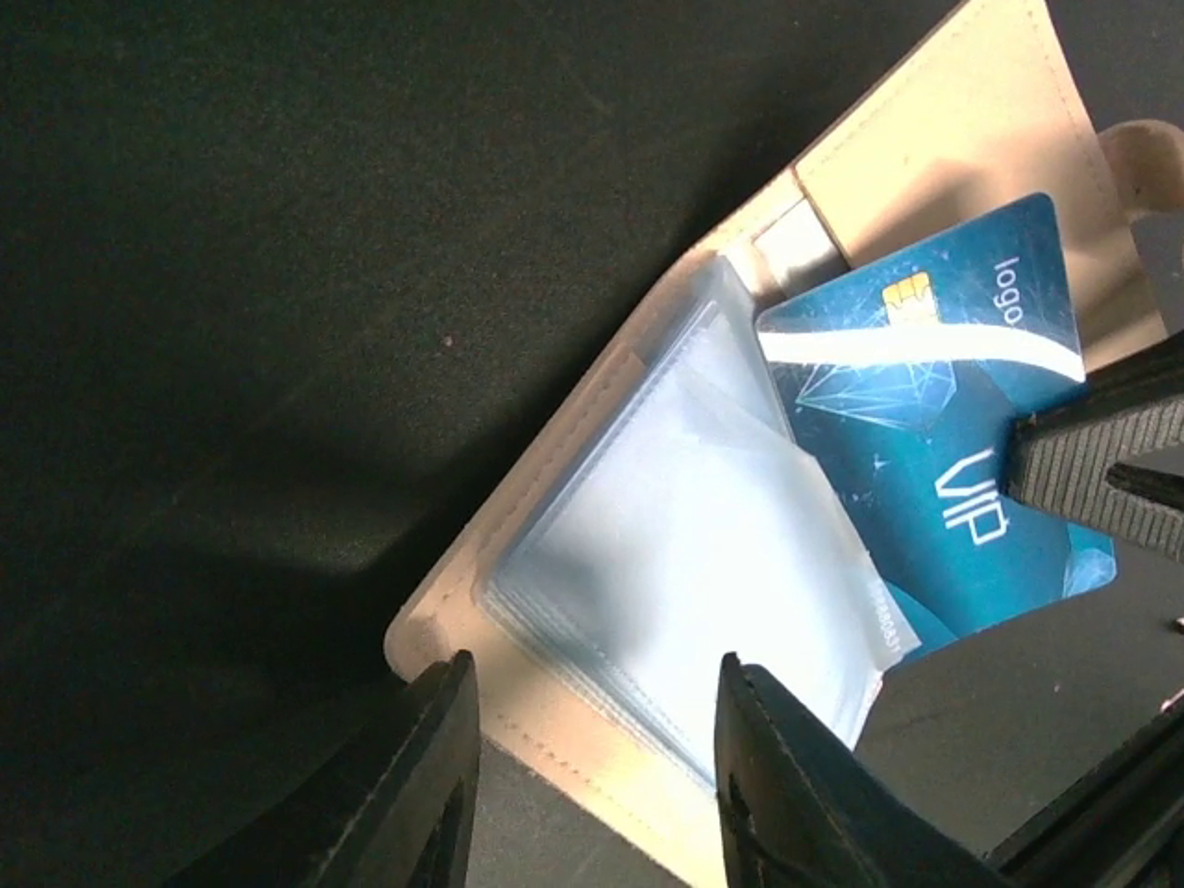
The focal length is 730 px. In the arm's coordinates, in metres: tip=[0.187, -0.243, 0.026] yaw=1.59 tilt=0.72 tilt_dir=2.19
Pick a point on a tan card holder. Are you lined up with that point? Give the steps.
Tan card holder: pixel (975, 124)
Where the gripper would land if lowered vertically: (559, 678)
Offset right in the picture ≈ 0.080 m
Offset up in the picture ≈ 0.089 m
Picture right, in the arm's axes = (cos(yaw), sin(yaw)) = (cos(1.59), sin(1.59)) = (-0.019, 1.000)
Picture up, in the arm's axes = (-sin(yaw), cos(yaw)) = (-1.000, -0.019)
Move = offset right × picture right + offset up × picture up = 0.080 × (-0.019, 1.000) + 0.089 × (-1.000, -0.019) = (-0.091, 0.078) m
Goal = tip + move = (0.187, -0.243) + (-0.091, 0.078) = (0.096, -0.165) m
Length of the move = √((-0.091)² + 0.078²) = 0.120 m
Lined up (within 0.02 m)? 0.120 ≥ 0.02, so no
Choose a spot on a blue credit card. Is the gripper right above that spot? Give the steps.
Blue credit card: pixel (907, 361)
Where the gripper would land if lowered vertically: (559, 678)
Offset right in the picture ≈ 0.063 m
Offset up in the picture ≈ 0.047 m
Picture right, in the arm's axes = (cos(yaw), sin(yaw)) = (cos(1.59), sin(1.59)) = (-0.019, 1.000)
Picture up, in the arm's axes = (-sin(yaw), cos(yaw)) = (-1.000, -0.019)
Move = offset right × picture right + offset up × picture up = 0.063 × (-0.019, 1.000) + 0.047 × (-1.000, -0.019) = (-0.048, 0.062) m
Goal = tip + move = (0.187, -0.243) + (-0.048, 0.062) = (0.139, -0.181) m
Length of the move = √((-0.048)² + 0.062²) = 0.078 m
Lined up (within 0.02 m)? 0.078 ≥ 0.02, so no
